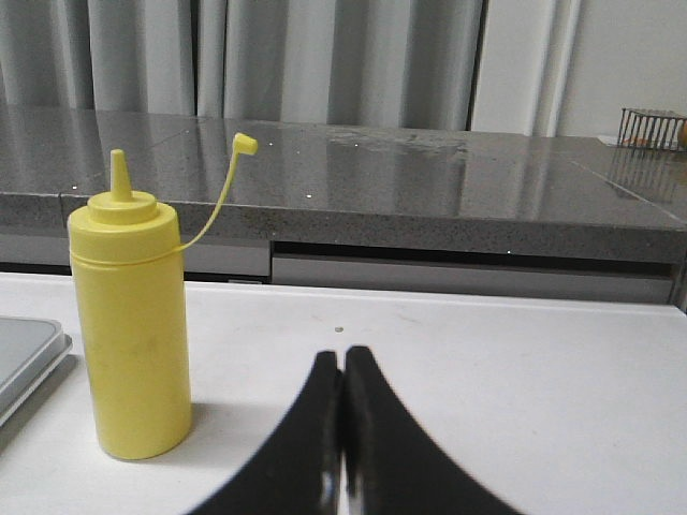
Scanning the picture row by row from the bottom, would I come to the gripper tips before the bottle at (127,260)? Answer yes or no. Yes.
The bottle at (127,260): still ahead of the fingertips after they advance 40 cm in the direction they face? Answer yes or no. No.
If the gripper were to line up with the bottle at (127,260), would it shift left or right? Left.
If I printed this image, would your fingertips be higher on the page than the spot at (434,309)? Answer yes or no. No.
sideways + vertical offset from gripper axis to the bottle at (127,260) 12.4 cm left, 4.2 cm down.
